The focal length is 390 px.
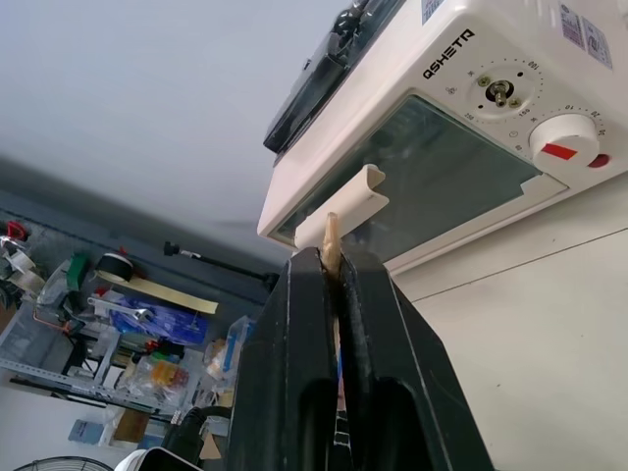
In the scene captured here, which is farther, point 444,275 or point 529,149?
point 444,275

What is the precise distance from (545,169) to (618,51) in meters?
0.09

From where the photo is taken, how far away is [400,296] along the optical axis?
7.2 centimetres

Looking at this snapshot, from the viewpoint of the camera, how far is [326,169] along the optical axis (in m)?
0.33

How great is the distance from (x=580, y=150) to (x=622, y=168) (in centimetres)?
4.7

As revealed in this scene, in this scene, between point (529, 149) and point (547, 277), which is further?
point (547, 277)

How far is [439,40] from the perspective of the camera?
0.21m

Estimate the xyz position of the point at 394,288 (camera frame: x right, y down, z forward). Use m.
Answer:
(0.016, 0.010, 0.073)

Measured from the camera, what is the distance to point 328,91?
38.2 cm

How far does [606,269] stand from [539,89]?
144 millimetres

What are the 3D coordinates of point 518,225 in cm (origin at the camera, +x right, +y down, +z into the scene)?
(19.8, -0.9, 36.1)

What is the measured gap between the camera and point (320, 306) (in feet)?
0.23

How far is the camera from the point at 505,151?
26.8 centimetres

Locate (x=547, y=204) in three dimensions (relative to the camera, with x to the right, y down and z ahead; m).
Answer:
(0.188, -0.023, 0.301)

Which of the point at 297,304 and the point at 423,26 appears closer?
the point at 297,304

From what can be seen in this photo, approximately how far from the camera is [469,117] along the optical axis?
0.25m

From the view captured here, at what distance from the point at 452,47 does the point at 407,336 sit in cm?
20.1

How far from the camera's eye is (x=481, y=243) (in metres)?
0.40

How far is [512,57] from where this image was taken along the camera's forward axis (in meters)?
0.21

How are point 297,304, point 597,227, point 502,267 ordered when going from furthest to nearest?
point 502,267
point 597,227
point 297,304

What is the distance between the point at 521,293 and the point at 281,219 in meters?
0.24

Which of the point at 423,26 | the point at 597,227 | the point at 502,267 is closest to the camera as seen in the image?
the point at 423,26

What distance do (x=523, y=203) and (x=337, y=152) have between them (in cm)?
15.5
